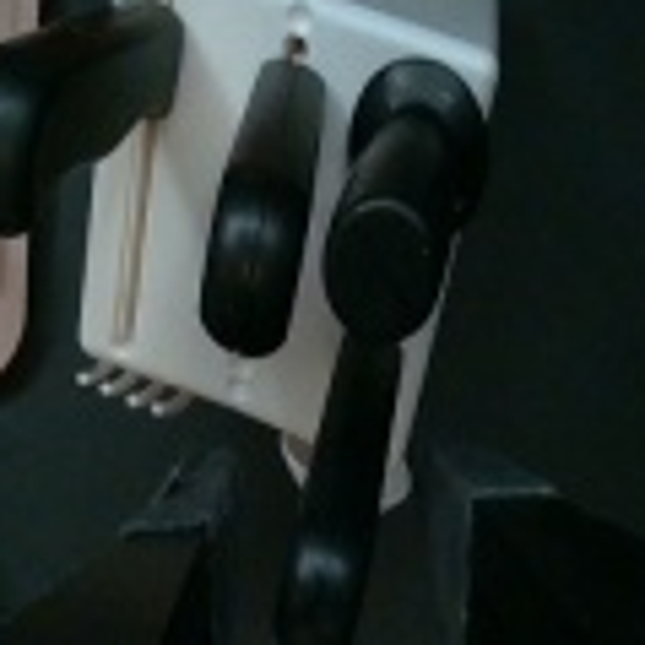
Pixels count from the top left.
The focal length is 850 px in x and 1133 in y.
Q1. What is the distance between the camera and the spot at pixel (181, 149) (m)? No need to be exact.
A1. Roughly 0.15 m from the viewpoint.

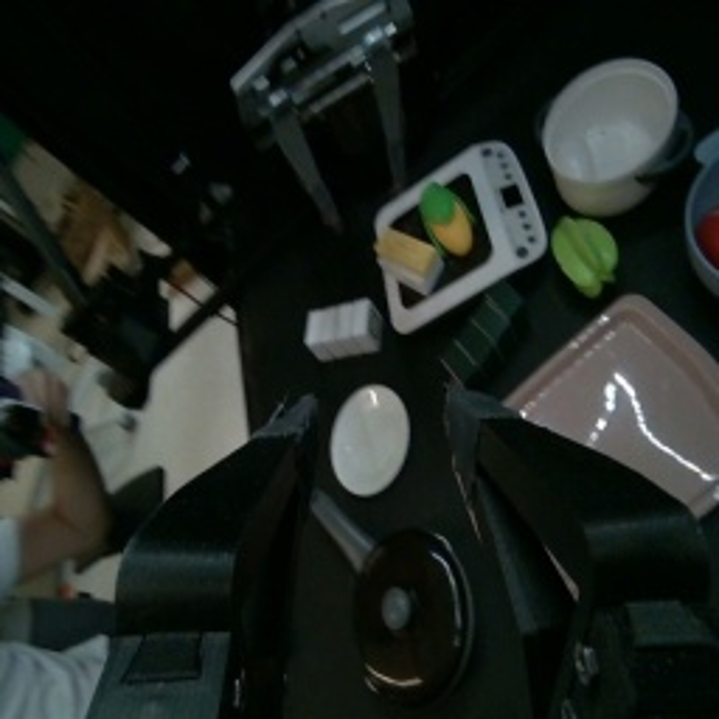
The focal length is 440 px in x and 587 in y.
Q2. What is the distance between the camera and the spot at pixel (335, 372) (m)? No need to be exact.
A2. Roughly 0.58 m from the viewpoint.

